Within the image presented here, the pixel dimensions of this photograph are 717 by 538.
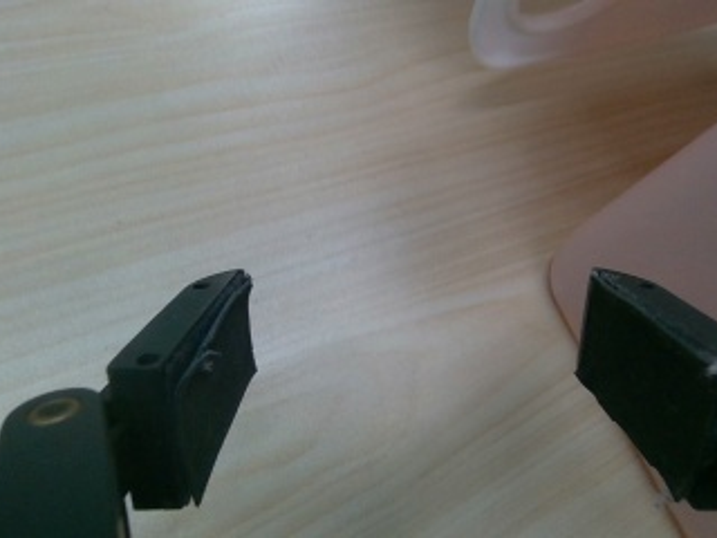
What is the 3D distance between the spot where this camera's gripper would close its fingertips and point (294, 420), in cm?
6.4

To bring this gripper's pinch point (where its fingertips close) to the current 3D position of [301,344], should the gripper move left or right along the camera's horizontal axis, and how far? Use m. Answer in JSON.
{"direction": "left", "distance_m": 0.030}

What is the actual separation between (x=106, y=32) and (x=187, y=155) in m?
0.060

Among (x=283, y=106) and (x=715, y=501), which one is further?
(x=283, y=106)

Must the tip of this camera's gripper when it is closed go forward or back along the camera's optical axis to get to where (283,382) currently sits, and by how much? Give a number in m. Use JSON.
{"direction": "forward", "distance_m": 0.042}

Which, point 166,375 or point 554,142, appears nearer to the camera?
point 166,375

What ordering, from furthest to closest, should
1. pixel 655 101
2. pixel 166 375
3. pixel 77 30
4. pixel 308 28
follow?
1. pixel 655 101
2. pixel 308 28
3. pixel 77 30
4. pixel 166 375

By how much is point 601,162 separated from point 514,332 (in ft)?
0.308

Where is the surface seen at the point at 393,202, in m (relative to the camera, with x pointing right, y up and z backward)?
(0.013, 0.025, -0.184)

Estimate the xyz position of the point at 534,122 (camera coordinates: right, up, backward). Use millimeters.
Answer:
(78, 65, -212)

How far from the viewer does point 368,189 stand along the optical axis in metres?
0.184

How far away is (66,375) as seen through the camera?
0.143 metres

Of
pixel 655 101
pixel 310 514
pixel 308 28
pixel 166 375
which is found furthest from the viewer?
pixel 655 101

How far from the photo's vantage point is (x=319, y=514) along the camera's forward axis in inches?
5.71

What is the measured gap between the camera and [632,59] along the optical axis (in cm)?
24.0

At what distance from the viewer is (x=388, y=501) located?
0.150 m

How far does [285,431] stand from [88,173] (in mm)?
107

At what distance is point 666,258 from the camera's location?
0.139 metres

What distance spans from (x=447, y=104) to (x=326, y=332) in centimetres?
11.2

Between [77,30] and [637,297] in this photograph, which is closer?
[637,297]

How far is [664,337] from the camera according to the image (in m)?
0.074

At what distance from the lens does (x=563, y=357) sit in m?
0.178

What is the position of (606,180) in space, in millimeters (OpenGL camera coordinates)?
(108, 39, -210)

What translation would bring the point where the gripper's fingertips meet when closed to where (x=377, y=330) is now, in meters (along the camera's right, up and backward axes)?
(-0.005, -0.014, -0.054)

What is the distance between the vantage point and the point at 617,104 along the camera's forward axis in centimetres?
22.7

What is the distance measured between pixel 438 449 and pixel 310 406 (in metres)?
0.044

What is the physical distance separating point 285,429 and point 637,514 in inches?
4.87
